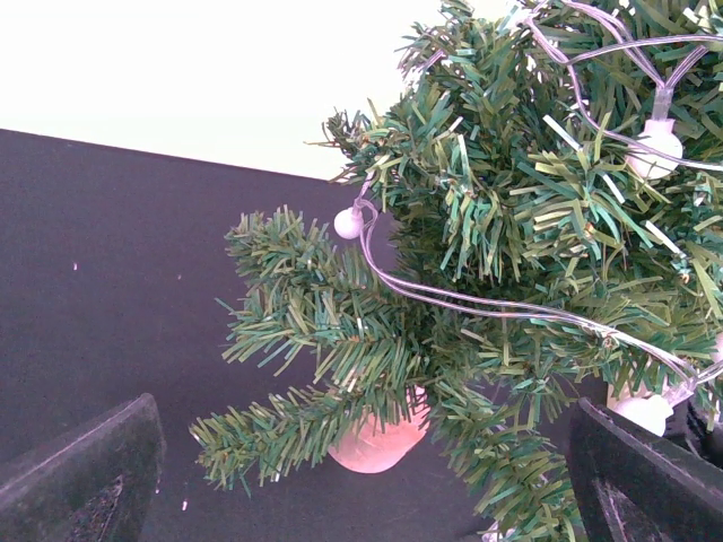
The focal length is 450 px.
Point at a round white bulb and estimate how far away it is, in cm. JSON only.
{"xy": [350, 220], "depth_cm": 22.7}
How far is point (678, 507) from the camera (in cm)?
6.2
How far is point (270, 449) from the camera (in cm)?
24.4
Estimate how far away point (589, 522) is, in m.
0.09
